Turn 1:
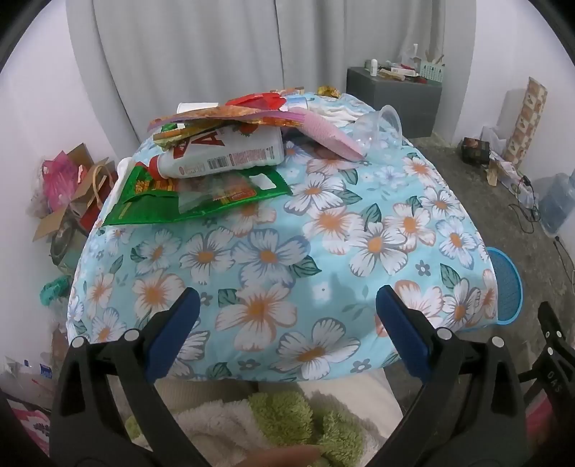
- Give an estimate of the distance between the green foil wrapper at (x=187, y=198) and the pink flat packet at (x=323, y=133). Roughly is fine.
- Somewhere around 198 mm.
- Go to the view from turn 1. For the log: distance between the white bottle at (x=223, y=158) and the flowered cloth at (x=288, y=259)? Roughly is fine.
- Best guess: 154 mm.
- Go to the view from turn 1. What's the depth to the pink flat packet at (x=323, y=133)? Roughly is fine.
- It's 278 mm away.
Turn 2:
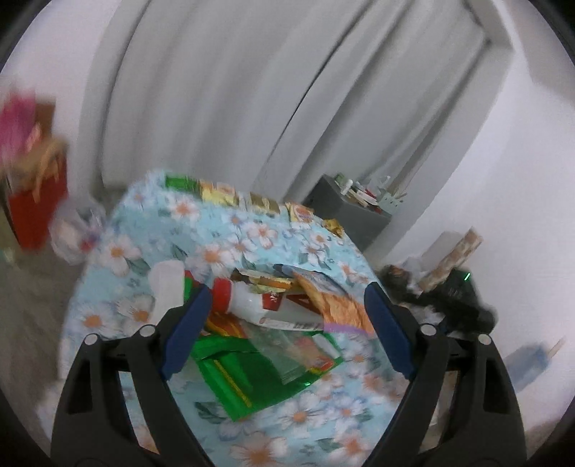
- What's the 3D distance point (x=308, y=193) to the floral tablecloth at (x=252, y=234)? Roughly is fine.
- Best guess: 1027 mm.
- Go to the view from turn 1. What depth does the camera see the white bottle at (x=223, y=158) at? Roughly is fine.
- The camera is 263 mm from the white bottle at (x=223, y=158).
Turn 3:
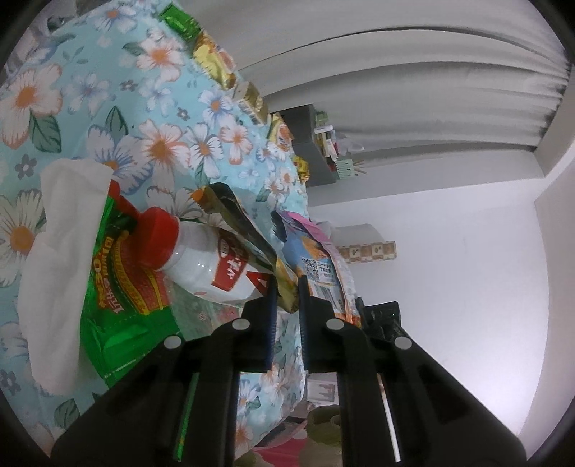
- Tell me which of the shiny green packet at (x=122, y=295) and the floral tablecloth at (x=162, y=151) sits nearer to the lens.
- That would be the shiny green packet.
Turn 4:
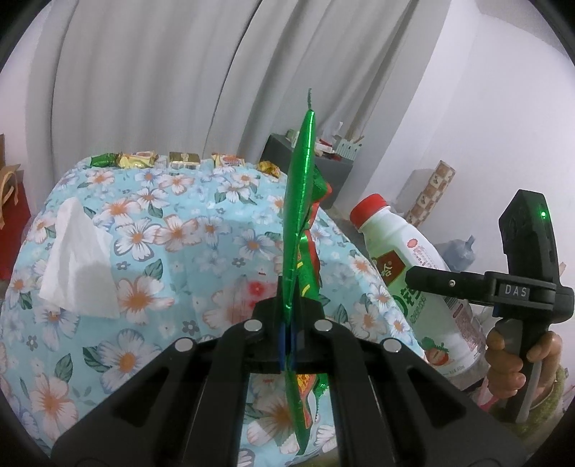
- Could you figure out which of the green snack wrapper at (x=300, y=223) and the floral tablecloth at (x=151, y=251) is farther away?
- The more distant is the floral tablecloth.
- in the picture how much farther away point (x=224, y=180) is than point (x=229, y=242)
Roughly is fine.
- Close to 121 mm.
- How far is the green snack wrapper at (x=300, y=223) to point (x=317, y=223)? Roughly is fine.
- They're about 336 mm apart.
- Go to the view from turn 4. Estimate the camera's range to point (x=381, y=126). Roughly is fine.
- It's about 1389 mm away.
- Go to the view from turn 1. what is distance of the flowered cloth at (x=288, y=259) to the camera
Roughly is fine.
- 211 mm or so.
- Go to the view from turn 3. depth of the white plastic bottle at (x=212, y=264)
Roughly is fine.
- I'd estimate 145 mm.
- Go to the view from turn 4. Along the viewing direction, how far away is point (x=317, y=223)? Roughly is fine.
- I'd say 425 mm.
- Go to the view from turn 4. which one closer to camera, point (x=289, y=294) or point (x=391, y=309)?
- The closer one is point (x=289, y=294).
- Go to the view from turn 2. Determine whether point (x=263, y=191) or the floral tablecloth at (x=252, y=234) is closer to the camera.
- The floral tablecloth at (x=252, y=234) is the nearer one.
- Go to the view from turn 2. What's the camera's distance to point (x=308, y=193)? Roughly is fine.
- 1399 mm.
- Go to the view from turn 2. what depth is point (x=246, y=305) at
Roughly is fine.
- About 234 mm.
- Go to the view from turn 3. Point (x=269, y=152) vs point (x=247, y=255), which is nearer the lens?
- Going with point (x=247, y=255).
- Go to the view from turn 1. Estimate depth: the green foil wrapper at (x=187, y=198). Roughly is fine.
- 252 mm or so.
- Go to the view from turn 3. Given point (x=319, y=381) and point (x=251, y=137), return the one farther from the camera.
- Point (x=319, y=381) is farther.
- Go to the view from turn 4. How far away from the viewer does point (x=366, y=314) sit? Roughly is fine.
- Depth: 279 mm.
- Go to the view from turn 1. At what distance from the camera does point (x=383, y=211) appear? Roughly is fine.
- Estimated at 234 mm.
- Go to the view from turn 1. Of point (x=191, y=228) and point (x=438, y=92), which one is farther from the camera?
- Point (x=438, y=92) is more distant.
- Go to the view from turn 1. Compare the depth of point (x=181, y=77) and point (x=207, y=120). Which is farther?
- It's point (x=181, y=77).
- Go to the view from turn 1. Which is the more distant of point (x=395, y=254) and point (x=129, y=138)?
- Point (x=129, y=138) is further away.
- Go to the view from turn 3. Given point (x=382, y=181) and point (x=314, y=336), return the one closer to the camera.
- Point (x=314, y=336), it seems.
